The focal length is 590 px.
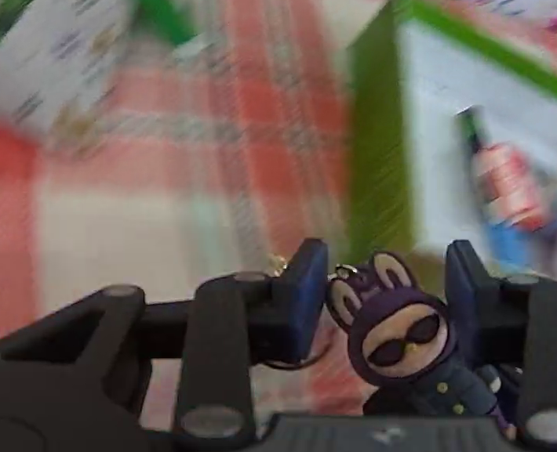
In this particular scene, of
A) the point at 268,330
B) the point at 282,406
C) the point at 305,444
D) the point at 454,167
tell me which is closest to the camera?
the point at 305,444

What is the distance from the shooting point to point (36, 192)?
0.843 ft

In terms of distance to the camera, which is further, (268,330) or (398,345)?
(398,345)

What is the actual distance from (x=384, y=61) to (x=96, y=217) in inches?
7.87

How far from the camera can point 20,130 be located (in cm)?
26.6

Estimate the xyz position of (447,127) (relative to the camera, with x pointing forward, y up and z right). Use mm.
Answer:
(425, 74, 127)

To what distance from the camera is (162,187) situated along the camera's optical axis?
29.1 centimetres

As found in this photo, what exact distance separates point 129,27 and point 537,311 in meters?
0.304

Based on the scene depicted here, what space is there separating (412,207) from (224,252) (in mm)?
93

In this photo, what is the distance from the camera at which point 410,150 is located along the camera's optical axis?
28.7 cm

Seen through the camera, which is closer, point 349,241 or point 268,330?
point 268,330

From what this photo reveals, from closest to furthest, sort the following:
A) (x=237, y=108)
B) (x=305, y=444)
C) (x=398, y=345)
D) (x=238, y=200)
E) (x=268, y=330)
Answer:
1. (x=305, y=444)
2. (x=268, y=330)
3. (x=398, y=345)
4. (x=238, y=200)
5. (x=237, y=108)

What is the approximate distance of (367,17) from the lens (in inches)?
17.96

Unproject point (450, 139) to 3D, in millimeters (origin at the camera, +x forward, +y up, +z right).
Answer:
(420, 64, 128)

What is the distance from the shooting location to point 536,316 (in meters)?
0.086

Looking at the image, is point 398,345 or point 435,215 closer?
point 398,345

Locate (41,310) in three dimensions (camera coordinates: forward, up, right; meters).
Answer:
(0.233, -0.039, -0.101)

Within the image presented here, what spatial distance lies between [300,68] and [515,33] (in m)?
0.335

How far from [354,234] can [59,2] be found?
0.198 meters

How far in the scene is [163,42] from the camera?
0.336m

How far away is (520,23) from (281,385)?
53.8 centimetres

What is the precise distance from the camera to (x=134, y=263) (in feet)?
0.865

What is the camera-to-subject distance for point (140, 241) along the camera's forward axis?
0.271 meters
